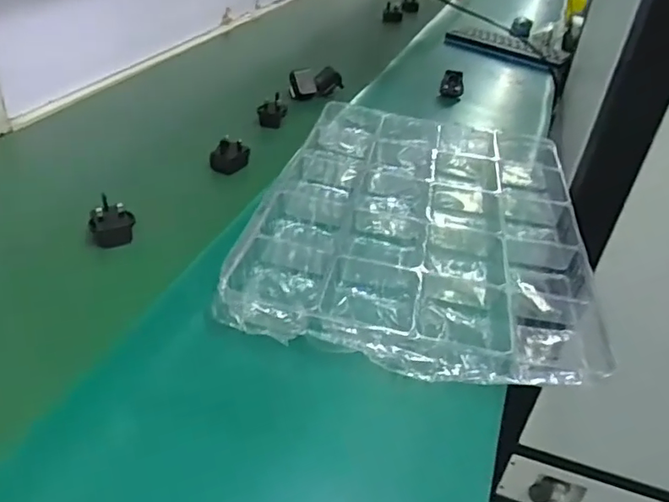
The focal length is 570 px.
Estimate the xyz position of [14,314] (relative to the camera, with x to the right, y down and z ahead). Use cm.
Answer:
(-42.5, 8.5, 75.6)

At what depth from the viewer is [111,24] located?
3.295 ft

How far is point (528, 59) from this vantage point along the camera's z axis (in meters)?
1.24

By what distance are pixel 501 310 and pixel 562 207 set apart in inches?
9.09

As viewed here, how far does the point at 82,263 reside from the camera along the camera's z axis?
0.80 m

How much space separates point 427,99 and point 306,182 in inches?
18.62

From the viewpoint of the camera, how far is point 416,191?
75.0 centimetres

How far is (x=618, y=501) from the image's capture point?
1.03m

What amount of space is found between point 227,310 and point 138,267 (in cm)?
34.5

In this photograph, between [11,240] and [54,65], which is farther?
[54,65]

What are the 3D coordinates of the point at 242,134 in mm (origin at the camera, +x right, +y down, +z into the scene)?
(-145, -182, 893)

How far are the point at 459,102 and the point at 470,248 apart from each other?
0.50 m

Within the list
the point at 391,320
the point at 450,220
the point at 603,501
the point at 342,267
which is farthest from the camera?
the point at 603,501

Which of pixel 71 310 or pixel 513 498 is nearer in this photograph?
pixel 71 310

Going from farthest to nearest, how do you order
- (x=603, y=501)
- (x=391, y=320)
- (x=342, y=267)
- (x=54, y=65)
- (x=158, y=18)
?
(x=158, y=18) > (x=603, y=501) > (x=54, y=65) > (x=342, y=267) > (x=391, y=320)

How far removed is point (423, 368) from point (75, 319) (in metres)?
0.52

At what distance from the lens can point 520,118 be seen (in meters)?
1.24

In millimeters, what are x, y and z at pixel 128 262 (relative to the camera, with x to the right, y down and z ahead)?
(-293, 16, 810)

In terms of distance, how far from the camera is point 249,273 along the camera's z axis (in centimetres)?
58.3

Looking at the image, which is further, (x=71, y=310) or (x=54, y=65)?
(x=54, y=65)

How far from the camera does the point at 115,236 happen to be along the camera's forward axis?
2.079 feet

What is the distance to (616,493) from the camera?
1023 millimetres

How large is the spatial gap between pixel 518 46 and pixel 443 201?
70.6 cm
